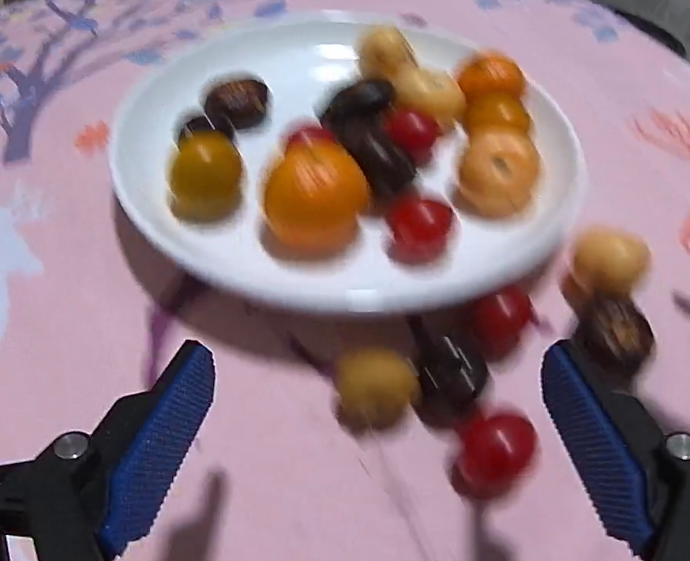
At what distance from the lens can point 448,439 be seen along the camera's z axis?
0.18 metres

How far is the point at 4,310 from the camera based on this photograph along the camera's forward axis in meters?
0.20

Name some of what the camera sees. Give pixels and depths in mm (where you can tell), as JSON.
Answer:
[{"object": "tan fruit", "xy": [376, 386], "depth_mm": 167}, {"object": "white plate", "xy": [148, 207]}]

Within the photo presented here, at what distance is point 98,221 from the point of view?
0.24 meters

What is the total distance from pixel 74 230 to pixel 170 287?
74mm

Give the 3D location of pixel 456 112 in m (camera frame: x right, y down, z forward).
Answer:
(0.065, -0.097, 0.264)

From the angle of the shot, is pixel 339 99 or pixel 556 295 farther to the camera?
pixel 339 99

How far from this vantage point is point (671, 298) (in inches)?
8.53

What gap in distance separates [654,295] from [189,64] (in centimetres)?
31.0

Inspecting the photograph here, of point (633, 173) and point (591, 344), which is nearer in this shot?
point (591, 344)

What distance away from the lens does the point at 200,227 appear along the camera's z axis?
223mm

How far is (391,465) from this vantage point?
0.17 m

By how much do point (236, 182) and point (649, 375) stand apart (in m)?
0.21

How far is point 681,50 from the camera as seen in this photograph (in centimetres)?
112.9

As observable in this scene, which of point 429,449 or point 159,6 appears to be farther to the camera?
point 159,6

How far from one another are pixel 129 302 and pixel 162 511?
0.10 meters

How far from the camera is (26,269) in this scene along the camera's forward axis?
8.45 inches

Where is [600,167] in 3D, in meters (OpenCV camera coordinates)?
(0.168, -0.071, 0.282)
